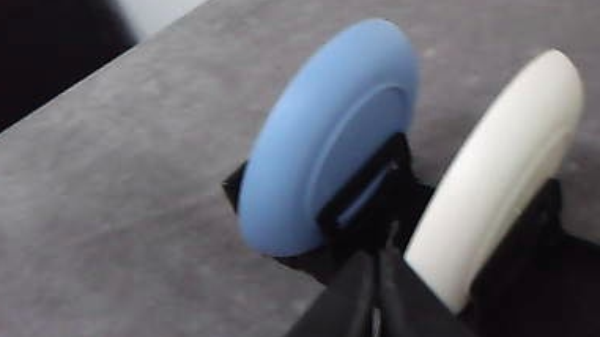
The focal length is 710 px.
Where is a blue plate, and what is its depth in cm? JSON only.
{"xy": [351, 98], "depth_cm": 47.8}
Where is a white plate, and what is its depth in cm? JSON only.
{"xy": [515, 145], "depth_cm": 37.2}
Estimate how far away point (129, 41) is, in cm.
184.2
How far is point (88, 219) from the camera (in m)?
0.71
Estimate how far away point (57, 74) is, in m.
1.71
